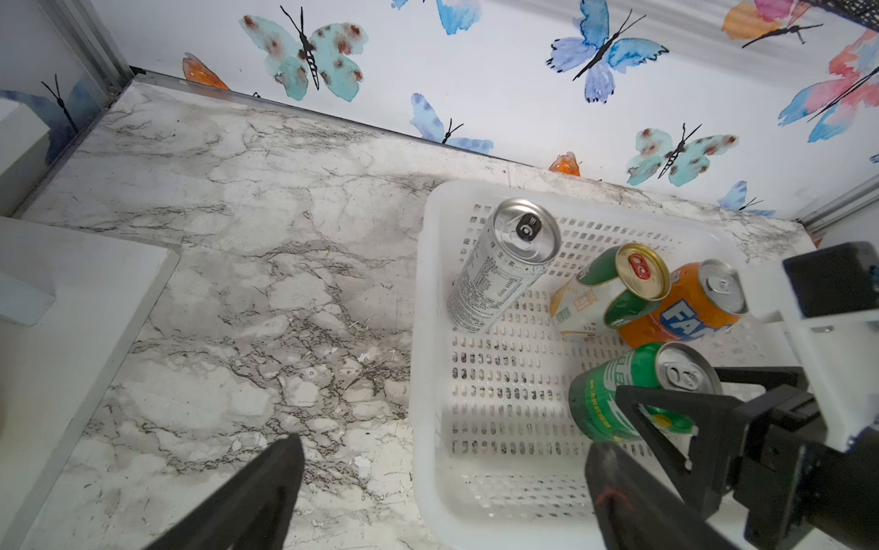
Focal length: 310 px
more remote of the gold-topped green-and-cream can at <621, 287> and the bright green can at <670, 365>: the gold-topped green-and-cream can
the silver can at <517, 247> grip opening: 50 millimetres
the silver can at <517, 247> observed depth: 215 millimetres
